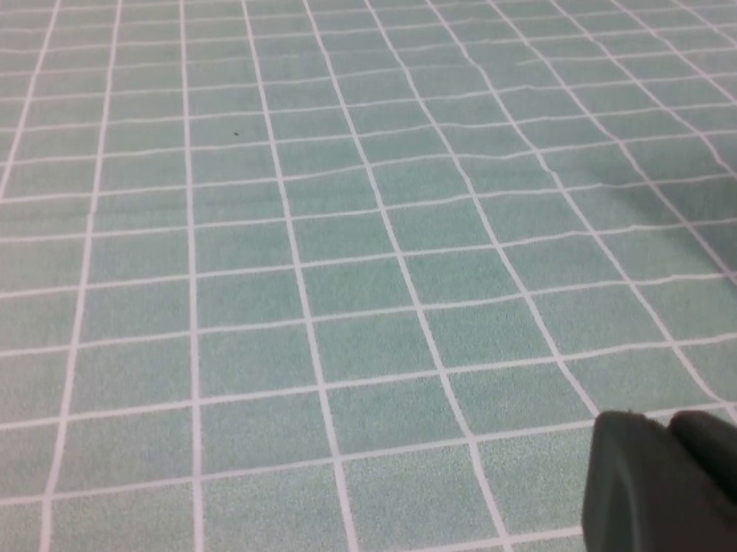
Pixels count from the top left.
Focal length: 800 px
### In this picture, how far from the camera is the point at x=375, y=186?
About 424 mm.

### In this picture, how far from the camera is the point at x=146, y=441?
About 284 mm.

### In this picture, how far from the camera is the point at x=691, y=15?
About 625 mm.

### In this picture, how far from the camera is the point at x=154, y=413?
About 295 mm.

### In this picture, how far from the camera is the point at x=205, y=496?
About 265 mm.

